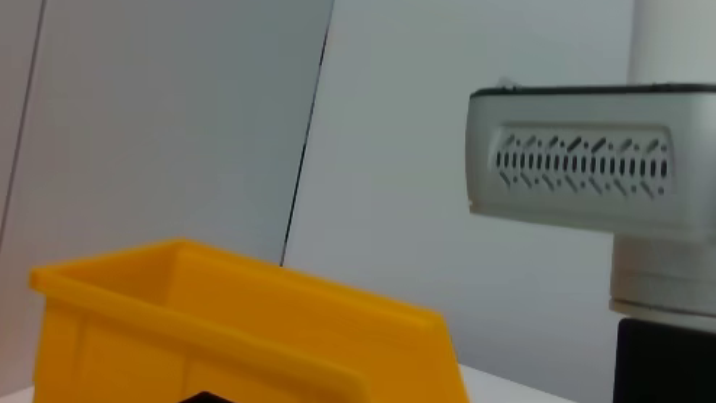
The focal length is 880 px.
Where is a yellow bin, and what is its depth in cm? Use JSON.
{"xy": [154, 326], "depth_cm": 42.5}
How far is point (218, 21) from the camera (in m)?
0.730
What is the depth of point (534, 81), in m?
0.900
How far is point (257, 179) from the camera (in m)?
0.847
